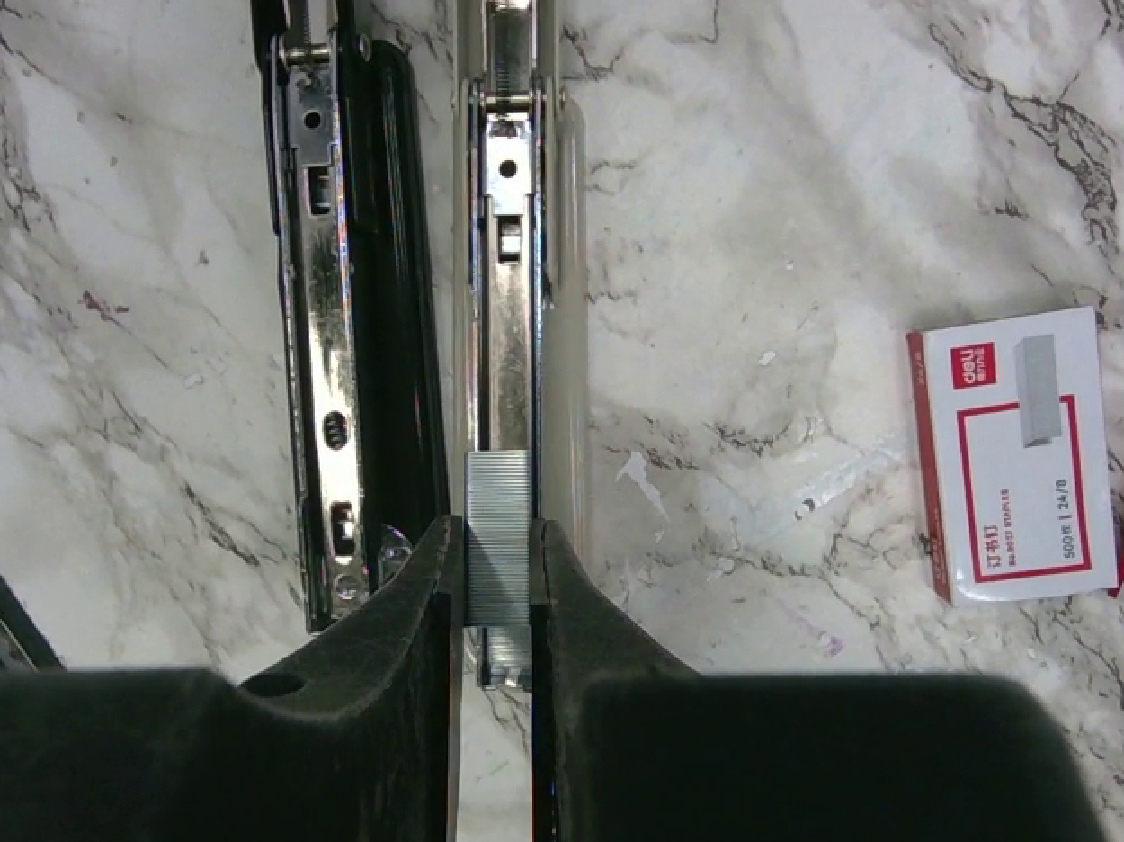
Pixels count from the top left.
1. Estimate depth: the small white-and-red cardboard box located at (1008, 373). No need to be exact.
18cm
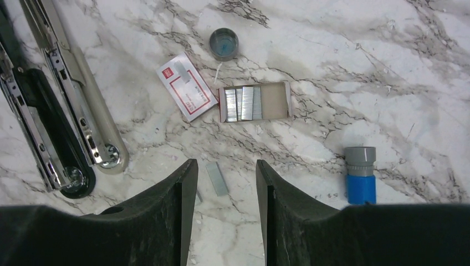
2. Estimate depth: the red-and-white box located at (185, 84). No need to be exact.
26cm
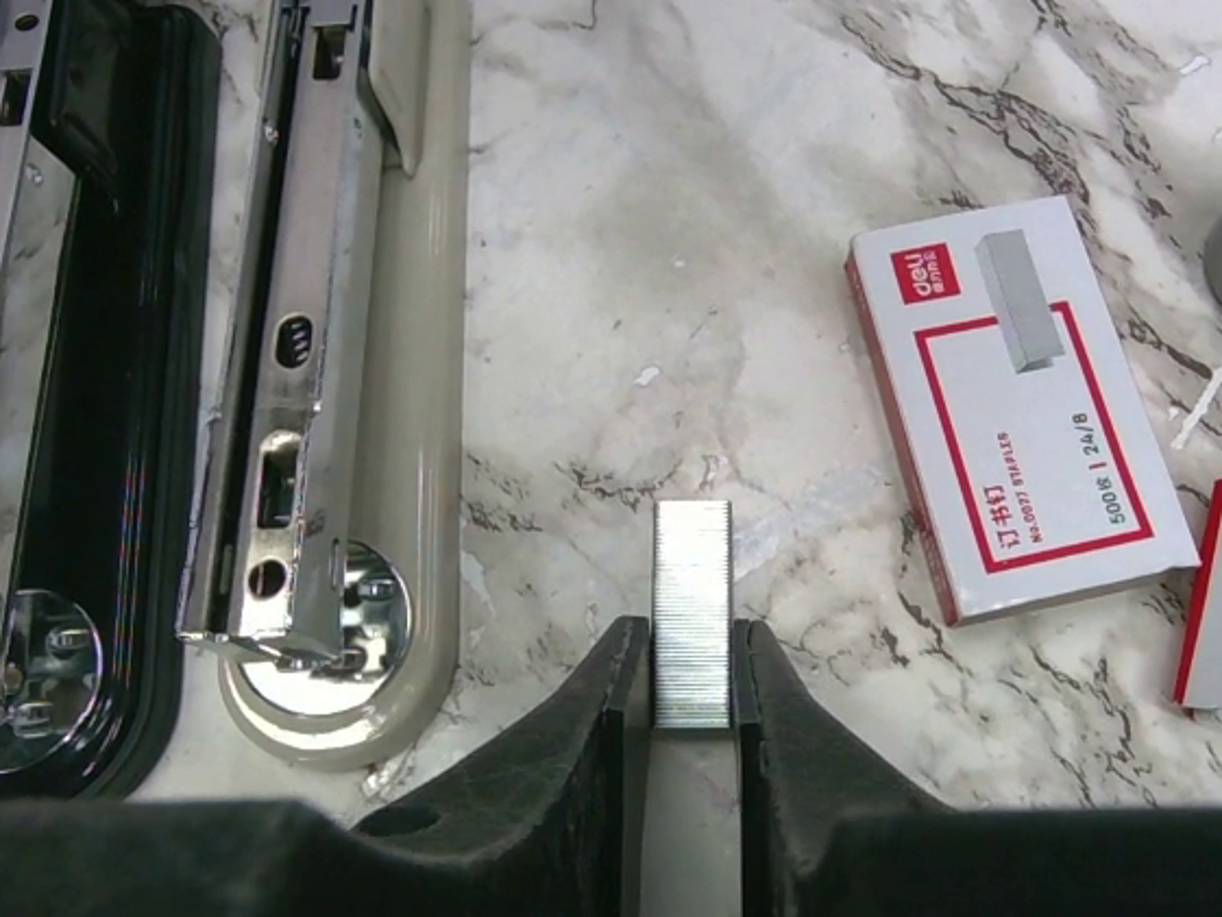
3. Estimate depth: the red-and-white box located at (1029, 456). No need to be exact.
15cm
